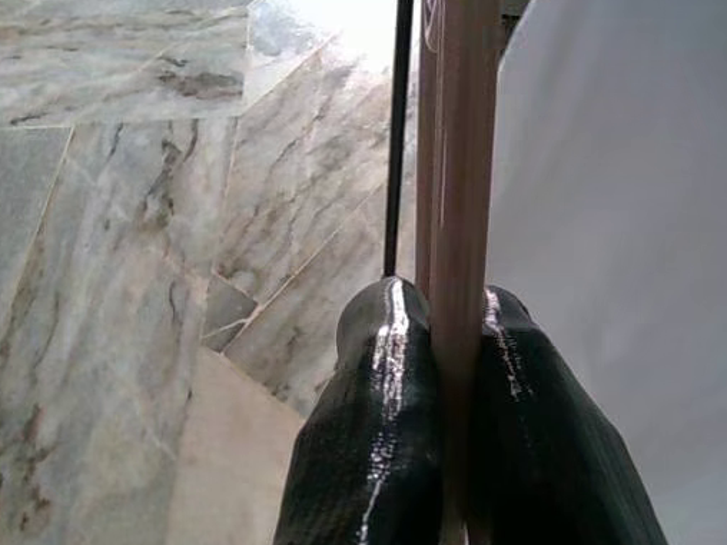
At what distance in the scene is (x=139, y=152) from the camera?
111.8cm

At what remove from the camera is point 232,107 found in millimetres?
1158

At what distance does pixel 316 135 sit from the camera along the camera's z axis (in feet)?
3.65

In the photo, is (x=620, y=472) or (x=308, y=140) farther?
(x=308, y=140)

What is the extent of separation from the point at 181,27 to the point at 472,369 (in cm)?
138.3

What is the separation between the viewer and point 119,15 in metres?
1.31

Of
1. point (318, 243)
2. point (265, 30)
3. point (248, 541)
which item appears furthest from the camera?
point (265, 30)

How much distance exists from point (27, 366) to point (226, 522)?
0.41m

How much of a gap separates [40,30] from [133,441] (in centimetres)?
95.4

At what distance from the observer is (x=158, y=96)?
1.19 meters

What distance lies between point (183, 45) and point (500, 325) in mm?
1335

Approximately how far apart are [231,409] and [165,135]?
563mm

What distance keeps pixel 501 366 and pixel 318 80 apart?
1.19m

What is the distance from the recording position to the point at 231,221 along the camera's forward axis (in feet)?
3.37

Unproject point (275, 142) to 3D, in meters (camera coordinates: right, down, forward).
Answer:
(-0.164, -0.241, 1.109)

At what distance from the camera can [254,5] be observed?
1.31 metres

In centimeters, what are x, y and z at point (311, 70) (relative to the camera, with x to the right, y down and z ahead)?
(-10.5, -40.4, 119.7)

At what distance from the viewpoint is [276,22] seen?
50.11 inches

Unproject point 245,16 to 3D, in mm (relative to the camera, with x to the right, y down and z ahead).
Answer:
(-253, -548, 1289)

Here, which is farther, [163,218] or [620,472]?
[163,218]

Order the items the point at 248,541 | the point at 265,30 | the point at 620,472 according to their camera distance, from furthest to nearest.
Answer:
1. the point at 265,30
2. the point at 248,541
3. the point at 620,472

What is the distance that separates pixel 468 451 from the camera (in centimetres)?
6.9

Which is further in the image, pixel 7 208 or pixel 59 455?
pixel 7 208
